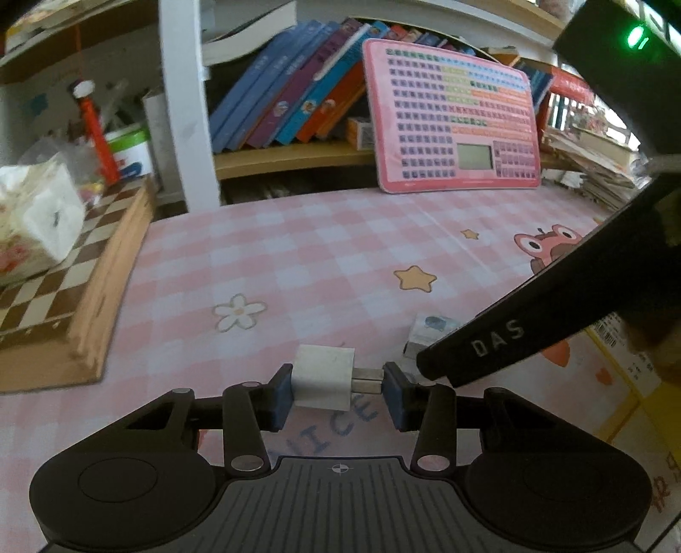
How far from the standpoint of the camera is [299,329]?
0.702 ft

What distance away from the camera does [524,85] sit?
391mm

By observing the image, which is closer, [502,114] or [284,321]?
[284,321]

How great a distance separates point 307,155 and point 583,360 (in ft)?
1.251

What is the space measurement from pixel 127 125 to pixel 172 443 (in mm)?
498

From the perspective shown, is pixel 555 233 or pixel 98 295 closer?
pixel 98 295

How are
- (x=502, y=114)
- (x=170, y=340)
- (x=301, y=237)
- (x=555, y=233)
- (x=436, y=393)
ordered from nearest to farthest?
(x=436, y=393) < (x=170, y=340) < (x=301, y=237) < (x=555, y=233) < (x=502, y=114)

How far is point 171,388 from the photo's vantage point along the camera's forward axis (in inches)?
6.78

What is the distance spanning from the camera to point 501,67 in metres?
0.371

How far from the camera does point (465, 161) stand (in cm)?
39.8

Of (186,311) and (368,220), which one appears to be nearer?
(186,311)

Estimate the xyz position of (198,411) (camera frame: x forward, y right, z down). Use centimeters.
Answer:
(8.4, -4.3, 3.6)

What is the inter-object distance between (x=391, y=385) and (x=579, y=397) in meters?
0.159

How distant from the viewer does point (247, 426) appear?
0.074m

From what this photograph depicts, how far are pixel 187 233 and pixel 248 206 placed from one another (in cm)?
8.2

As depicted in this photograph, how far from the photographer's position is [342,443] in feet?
0.503

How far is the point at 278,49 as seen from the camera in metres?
0.325

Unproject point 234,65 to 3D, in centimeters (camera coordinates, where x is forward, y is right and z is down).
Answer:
(33.2, -14.5, -30.9)

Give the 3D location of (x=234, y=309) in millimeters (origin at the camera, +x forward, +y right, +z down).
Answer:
(226, -79, 12)

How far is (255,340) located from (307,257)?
0.323ft

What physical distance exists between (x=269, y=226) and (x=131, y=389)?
20.8cm

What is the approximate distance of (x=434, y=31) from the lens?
0.346 m

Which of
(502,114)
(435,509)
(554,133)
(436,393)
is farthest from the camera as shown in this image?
(554,133)
